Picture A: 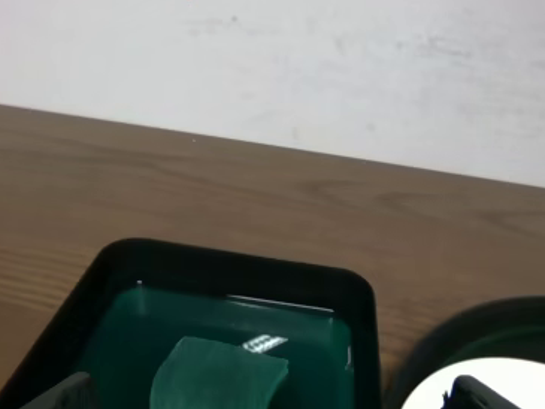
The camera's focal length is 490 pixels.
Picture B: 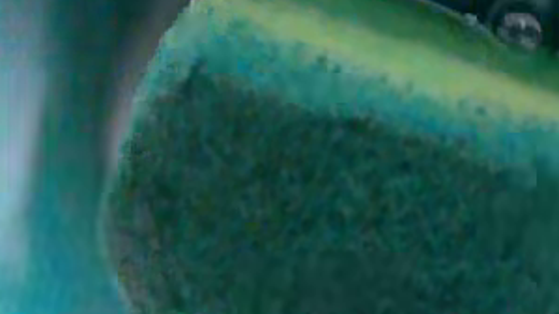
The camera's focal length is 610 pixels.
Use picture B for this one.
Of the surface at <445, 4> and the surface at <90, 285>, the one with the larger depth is the surface at <90, 285>.
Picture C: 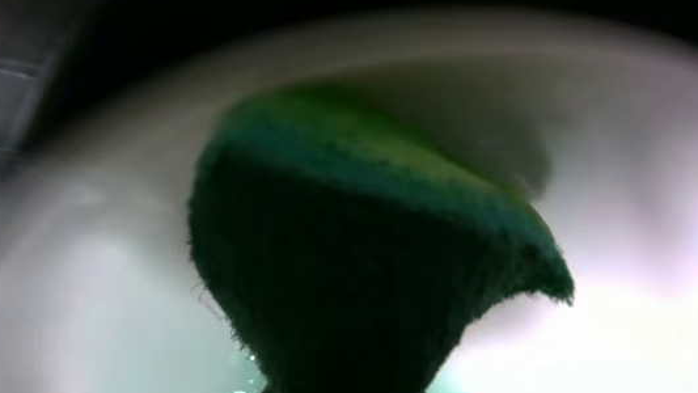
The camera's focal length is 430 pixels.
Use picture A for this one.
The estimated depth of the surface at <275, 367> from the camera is 27 cm.
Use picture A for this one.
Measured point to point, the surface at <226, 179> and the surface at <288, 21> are 18 cm apart.
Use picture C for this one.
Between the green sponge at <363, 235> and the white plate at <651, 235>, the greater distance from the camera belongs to the white plate.
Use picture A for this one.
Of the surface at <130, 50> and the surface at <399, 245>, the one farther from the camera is the surface at <130, 50>.
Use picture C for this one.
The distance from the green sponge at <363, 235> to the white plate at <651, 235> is 6 cm.
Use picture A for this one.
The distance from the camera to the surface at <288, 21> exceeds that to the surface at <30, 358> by 28 cm.
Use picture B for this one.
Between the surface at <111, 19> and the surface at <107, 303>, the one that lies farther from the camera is the surface at <107, 303>.
